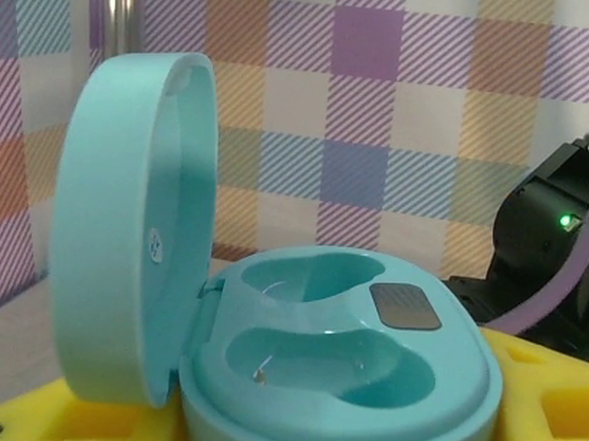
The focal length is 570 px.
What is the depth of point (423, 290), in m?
0.089
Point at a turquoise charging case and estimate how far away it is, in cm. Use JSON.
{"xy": [331, 371], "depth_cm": 7.2}
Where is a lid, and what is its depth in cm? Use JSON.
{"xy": [132, 221], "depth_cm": 5.5}
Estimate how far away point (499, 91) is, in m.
0.702
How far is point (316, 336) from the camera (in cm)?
7.3
